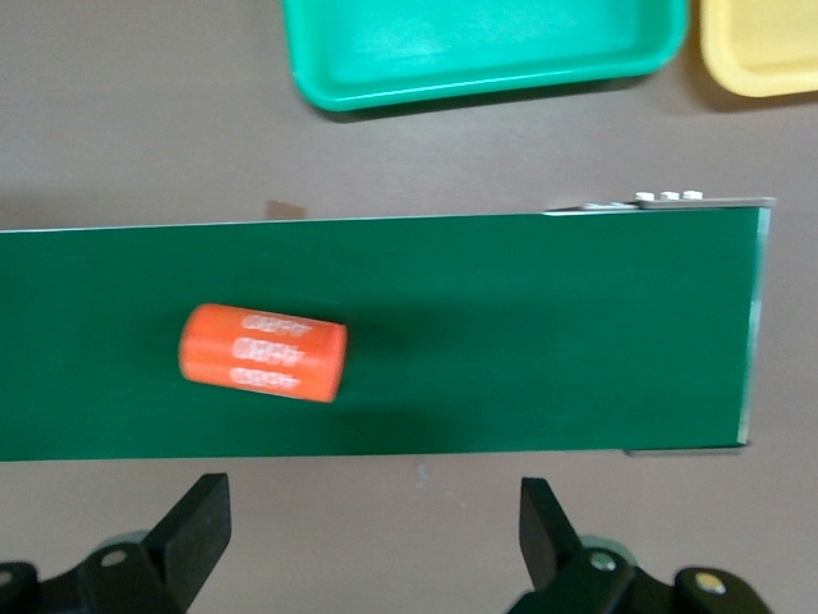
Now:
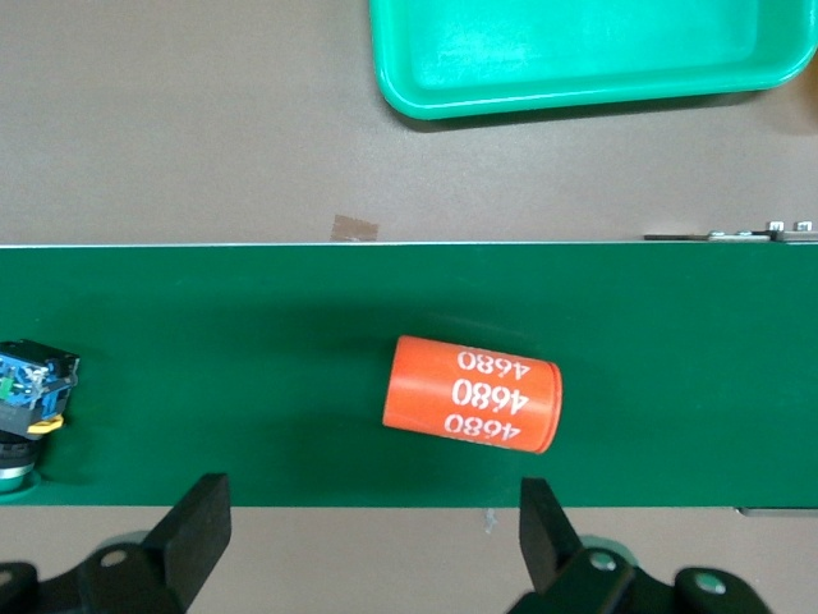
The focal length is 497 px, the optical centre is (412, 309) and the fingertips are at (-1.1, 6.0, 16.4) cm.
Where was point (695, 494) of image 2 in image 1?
[585, 439]
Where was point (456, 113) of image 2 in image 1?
[368, 103]
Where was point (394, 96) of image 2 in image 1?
[309, 91]
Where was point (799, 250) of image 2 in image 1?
[660, 216]
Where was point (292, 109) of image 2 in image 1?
[224, 106]
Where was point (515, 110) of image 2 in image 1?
[422, 99]
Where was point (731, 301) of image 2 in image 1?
[605, 264]
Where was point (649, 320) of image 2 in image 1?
[534, 283]
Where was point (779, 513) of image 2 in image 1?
[659, 454]
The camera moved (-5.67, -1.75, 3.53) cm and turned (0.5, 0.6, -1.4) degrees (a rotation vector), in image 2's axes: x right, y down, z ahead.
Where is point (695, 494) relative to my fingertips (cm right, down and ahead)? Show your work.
In image 1: (585, 439)
Lens distortion: small
Corrected for the turn = (585, 439) rotated by (-0.5, -0.6, 1.4) degrees = (576, 447)
Disparity in x = 576 − 695 = -119 px
Pixels from centre = 576 − 412 = 164 px
Depth = (focal length × move right − pixels from centre × move ahead) ÷ disparity = (497 × (-5.67) − 164 × 3.53) ÷ (-119) = (-2817.99 − 578.92) ÷ (-119) = -3396.91 ÷ (-119) = 28.5 cm
Right of the camera ≈ 16.5 cm
Down from the camera ≈ 10.8 cm
Offset = (right, down, depth) − fingertips = (16.5, 10.8, 28.5) − (-1.1, 6.0, 16.4) = (17.6, 4.8, 12.1) cm
Between the fingers? no
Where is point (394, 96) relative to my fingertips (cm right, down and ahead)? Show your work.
In image 1: (309, 91)
Lens distortion: small
Corrected for the turn = (309, 91) rotated by (-0.5, -0.6, 1.4) degrees = (309, 93)
Disparity in x = 309 − 394 = -85 px
Pixels from centre = 309 − 412 = -103 px
Depth = (focal length × move right − pixels from centre × move ahead) ÷ disparity = (497 × (-5.67) − (-103) × 3.53) ÷ (-85) = (-2817.99 − (-363.59)) ÷ (-85) = -2454.4 ÷ (-85) = 28.9 cm
Right of the camera = (x − centre x) × depth ÷ focal length = (394 − 412) × 28.9 ÷ 497 = -1.0 cm
Down from the camera = (y − centre y) × depth ÷ focal length = (96 − 309) × 28.9 ÷ 497 = -12.4 cm
Offset = (right, down, depth) − fingertips = (-1.0, -12.4, 28.9) − (-1.1, 6.0, 16.4) = (0.1, -18.4, 12.5) cm
Between the fingers? no
